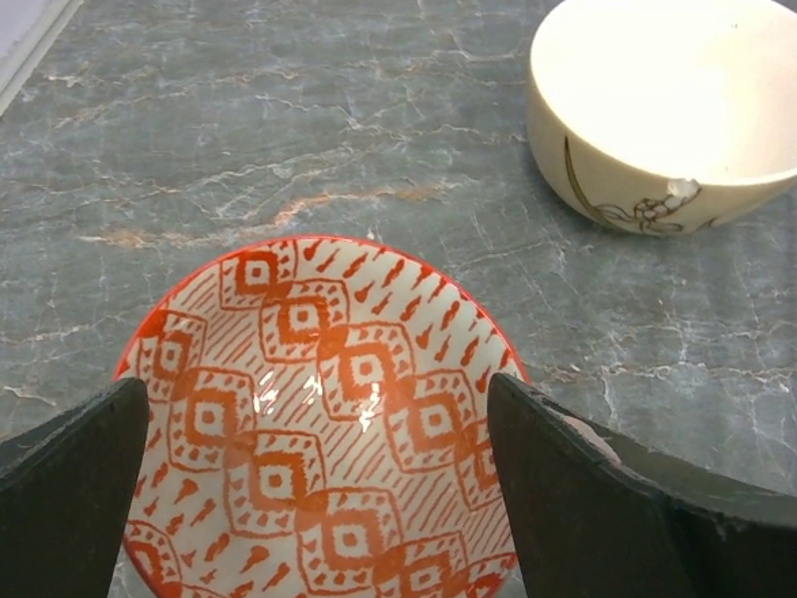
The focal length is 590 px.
[INFO] Euclidean distance to the bowl at [320, 530] from fingertips (centimetres): 6.0
